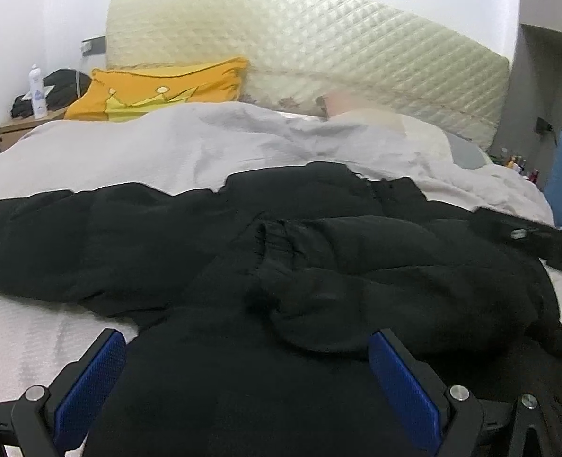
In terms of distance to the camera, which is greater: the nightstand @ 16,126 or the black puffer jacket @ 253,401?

nightstand

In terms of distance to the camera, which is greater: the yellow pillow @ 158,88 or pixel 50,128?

yellow pillow @ 158,88

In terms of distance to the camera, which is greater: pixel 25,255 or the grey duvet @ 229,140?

grey duvet @ 229,140

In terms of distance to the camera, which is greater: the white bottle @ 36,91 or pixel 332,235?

white bottle @ 36,91

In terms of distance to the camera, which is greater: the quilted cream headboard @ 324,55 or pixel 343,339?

quilted cream headboard @ 324,55

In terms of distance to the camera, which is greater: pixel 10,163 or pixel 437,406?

pixel 10,163

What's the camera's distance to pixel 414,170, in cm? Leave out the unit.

62.0

